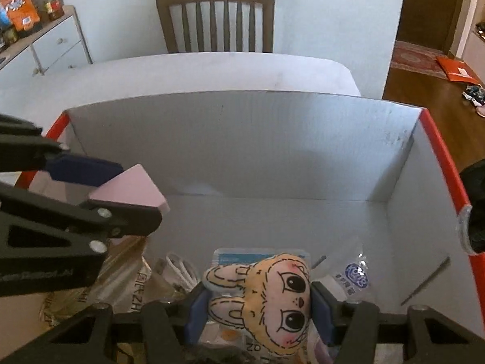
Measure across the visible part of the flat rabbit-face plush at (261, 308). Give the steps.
True size ~ 4.0 cm
Opposite edges: (253, 263), (270, 352)
Size in pixels = sqrt((270 - 253)**2 + (352 - 263)**2) = 91 px
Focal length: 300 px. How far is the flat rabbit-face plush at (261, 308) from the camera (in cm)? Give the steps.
Distance from the camera = focal length * true size / size in pixels = 300 * 4.0 / 91 = 13.2 cm
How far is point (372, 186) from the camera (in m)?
0.254
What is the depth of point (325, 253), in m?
0.242
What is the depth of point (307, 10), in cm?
90.7
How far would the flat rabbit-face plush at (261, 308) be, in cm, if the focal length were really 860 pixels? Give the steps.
Distance from the camera = focal length * true size / size in pixels = 860 * 4.0 / 91 = 37.8 cm
